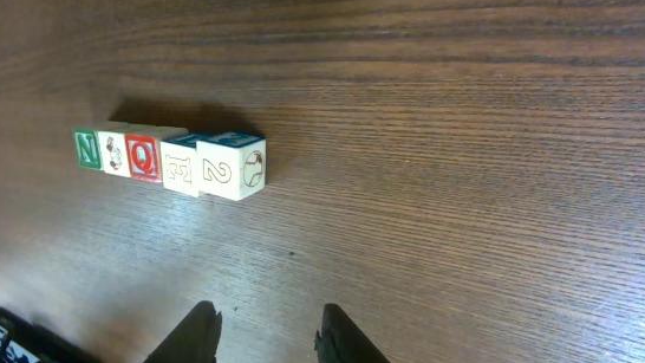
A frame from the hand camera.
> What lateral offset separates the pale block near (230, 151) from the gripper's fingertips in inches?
left by 0.8 inches
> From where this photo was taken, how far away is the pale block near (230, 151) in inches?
8.1 inches
